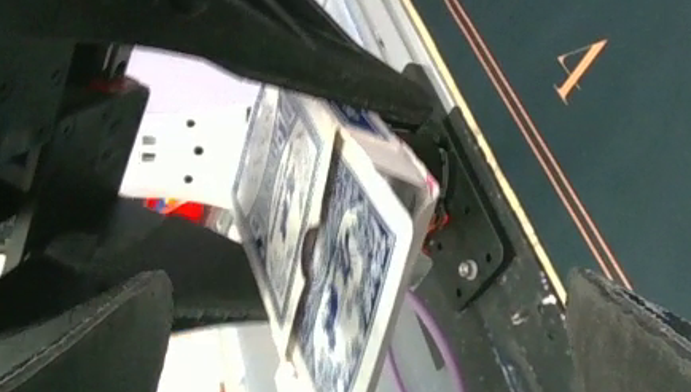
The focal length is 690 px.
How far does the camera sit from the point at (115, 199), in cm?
22.3 cm.

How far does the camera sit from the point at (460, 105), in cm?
51.2 cm.

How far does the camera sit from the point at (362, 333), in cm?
14.1 cm.

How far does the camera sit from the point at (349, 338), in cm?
14.7 cm.

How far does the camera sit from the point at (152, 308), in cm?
13.6 cm.

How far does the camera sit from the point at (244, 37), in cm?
15.1 cm.

